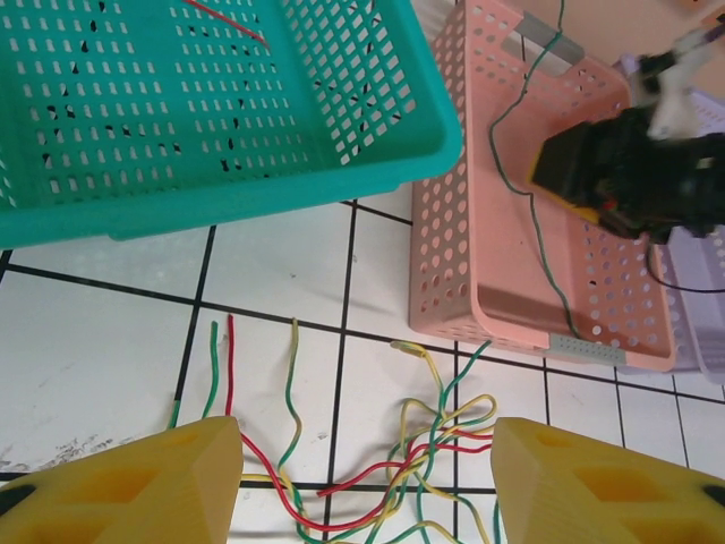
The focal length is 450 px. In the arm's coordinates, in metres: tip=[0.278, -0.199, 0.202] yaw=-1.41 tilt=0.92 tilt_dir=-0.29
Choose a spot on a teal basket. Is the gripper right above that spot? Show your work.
Teal basket: pixel (152, 119)
Where the gripper would land: (195, 432)
Gap right in the picture ≈ -0.050 m
Gap up in the picture ≈ 0.191 m
Picture right, in the arm's axes = (cos(yaw), sin(yaw)) = (cos(-1.41), sin(-1.41)) = (0.160, -0.987)
Picture up, in the arm's axes = (-sin(yaw), cos(yaw)) = (0.987, 0.160)
Move = gap right × picture right + gap up × picture up = -0.050 × (0.160, -0.987) + 0.191 × (0.987, 0.160) = (0.181, 0.080) m
Target = tip + move = (0.278, -0.199) + (0.181, 0.080) = (0.459, -0.119) m
Distance to move = √(0.181² + 0.080²) = 0.198 m
Lined up (within 0.02 m)? 0.198 ≥ 0.02, so no
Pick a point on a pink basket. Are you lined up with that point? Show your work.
Pink basket: pixel (504, 306)
Where the gripper would land: (195, 432)
Gap right in the picture ≈ 0.246 m
Gap up in the picture ≈ 0.103 m
Picture right, in the arm's axes = (cos(yaw), sin(yaw)) = (cos(-1.41), sin(-1.41)) = (0.160, -0.987)
Picture up, in the arm's axes = (-sin(yaw), cos(yaw)) = (0.987, 0.160)
Move = gap right × picture right + gap up × picture up = 0.246 × (0.160, -0.987) + 0.103 × (0.987, 0.160) = (0.141, -0.226) m
Target = tip + move = (0.278, -0.199) + (0.141, -0.226) = (0.419, -0.425) m
Distance to move = √(0.141² + (-0.226)²) = 0.266 m
Lined up (within 0.02 m)? 0.266 ≥ 0.02, so no
